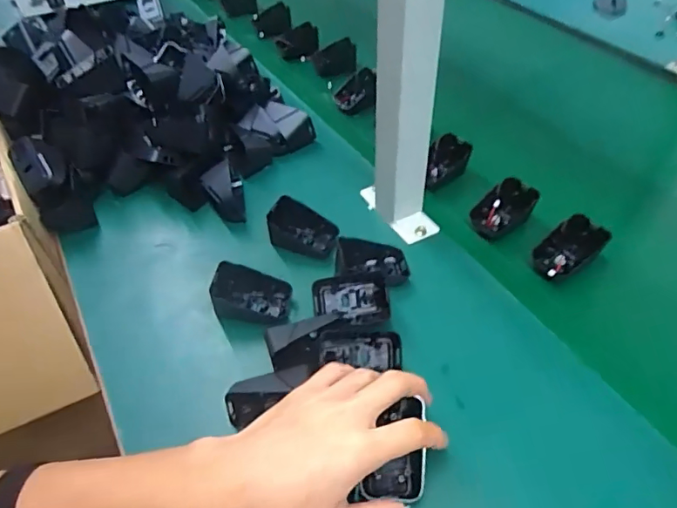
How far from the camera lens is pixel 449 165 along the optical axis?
622mm

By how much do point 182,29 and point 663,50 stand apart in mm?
773

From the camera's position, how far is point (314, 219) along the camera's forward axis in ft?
1.80

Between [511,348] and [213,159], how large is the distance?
380mm

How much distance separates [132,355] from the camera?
1.514 ft

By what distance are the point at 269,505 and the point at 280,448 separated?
0.104 feet

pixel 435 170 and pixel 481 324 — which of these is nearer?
pixel 481 324

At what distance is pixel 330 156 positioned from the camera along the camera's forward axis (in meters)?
0.66

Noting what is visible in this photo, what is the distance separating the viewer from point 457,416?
40.7 centimetres

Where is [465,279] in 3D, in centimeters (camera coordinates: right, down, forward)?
(12.4, 2.5, 49.0)

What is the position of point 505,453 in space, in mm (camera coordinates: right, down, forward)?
(128, 153, 382)

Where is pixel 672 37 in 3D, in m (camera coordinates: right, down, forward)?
(0.573, -0.370, 0.865)

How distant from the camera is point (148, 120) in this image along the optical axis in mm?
578

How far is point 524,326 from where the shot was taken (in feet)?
1.48

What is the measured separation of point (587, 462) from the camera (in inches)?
14.52

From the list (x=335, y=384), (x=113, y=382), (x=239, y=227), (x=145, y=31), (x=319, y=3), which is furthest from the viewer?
(x=319, y=3)

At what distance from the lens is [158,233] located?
0.56 metres

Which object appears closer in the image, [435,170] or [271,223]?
[271,223]

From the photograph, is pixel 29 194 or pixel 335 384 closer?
pixel 335 384

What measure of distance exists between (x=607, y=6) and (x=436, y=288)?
82.9 centimetres

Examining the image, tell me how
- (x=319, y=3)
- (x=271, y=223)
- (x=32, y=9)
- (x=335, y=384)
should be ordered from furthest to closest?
(x=319, y=3) > (x=32, y=9) > (x=271, y=223) > (x=335, y=384)

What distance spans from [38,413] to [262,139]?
377mm

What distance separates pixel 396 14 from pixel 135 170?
32.8 cm
